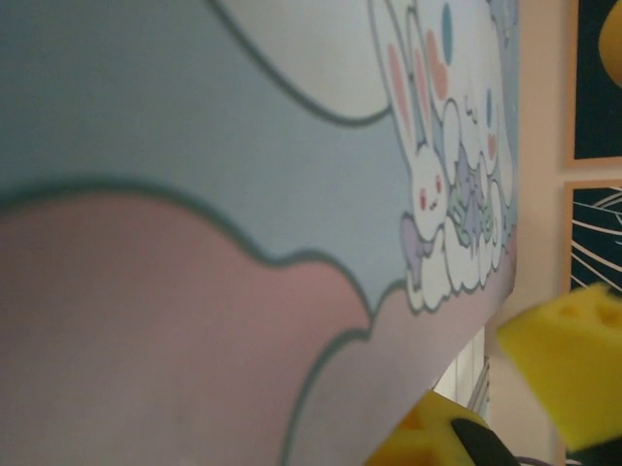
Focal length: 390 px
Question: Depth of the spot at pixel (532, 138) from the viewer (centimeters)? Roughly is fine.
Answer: 57 centimeters

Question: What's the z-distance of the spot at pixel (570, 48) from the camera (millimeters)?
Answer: 535 millimeters

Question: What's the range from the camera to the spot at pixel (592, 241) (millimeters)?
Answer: 547 millimeters

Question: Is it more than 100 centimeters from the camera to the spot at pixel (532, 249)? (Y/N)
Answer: N

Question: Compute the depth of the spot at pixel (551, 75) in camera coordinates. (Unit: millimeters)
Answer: 547 millimeters

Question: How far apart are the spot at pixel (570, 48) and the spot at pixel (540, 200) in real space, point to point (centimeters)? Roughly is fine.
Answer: 22 centimeters

